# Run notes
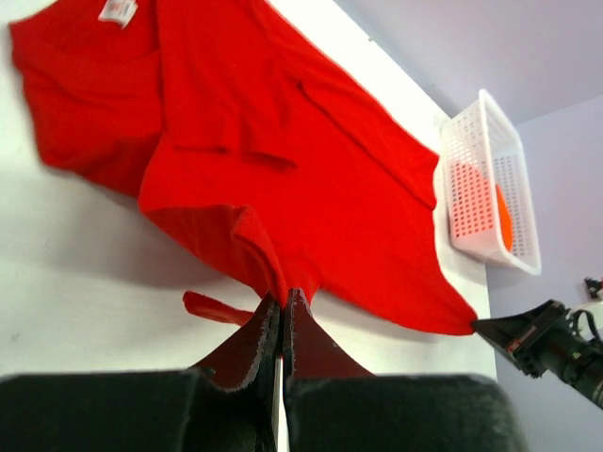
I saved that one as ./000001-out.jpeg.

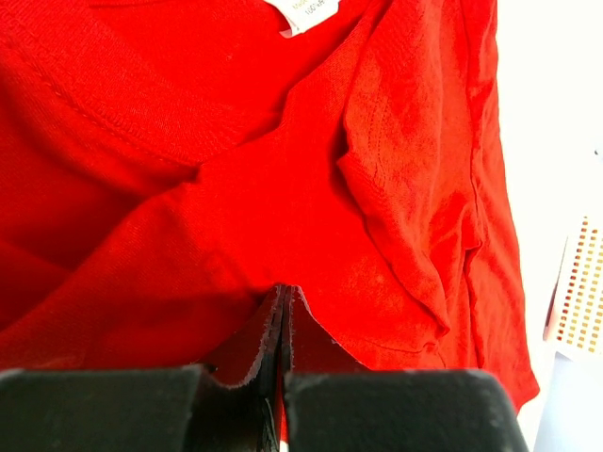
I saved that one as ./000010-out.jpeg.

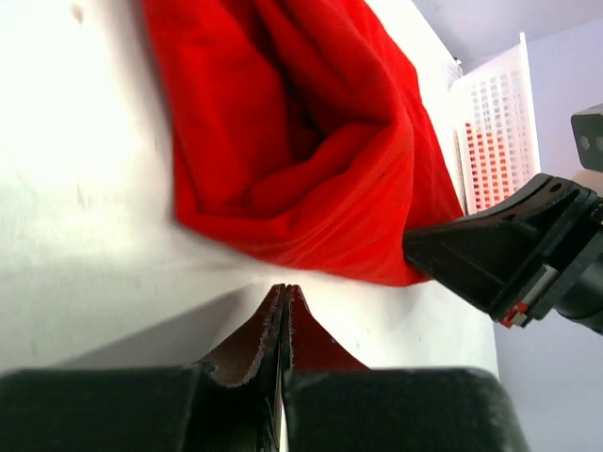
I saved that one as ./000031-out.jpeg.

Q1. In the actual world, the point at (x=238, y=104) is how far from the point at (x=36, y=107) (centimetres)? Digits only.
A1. 6.6

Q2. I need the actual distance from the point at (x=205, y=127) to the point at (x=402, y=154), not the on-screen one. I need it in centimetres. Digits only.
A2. 8.0

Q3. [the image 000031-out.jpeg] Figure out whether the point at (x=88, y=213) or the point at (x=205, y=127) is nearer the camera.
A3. point at (x=88, y=213)

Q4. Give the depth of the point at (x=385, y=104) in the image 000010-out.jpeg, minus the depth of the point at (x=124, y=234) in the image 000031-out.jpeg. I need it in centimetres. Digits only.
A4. 5.6

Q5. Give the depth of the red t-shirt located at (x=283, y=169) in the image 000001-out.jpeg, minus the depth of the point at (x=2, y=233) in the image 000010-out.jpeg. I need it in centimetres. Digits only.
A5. 32.2

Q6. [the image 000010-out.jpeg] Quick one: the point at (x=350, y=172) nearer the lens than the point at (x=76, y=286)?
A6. No.

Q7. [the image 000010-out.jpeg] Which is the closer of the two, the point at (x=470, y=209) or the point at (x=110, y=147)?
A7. point at (x=110, y=147)

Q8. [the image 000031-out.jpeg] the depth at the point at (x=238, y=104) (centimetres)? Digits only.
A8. 14.2

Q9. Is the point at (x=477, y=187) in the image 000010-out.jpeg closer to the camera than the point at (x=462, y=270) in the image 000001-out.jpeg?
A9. Yes.

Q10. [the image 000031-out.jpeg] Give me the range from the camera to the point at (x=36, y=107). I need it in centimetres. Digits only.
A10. 9.6

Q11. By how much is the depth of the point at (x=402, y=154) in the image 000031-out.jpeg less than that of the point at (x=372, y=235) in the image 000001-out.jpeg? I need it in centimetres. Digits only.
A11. 36.8

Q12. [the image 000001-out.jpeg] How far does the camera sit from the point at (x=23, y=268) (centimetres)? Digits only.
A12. 23.2

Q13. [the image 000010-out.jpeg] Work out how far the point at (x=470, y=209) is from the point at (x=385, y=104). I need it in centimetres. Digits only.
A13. 12.7

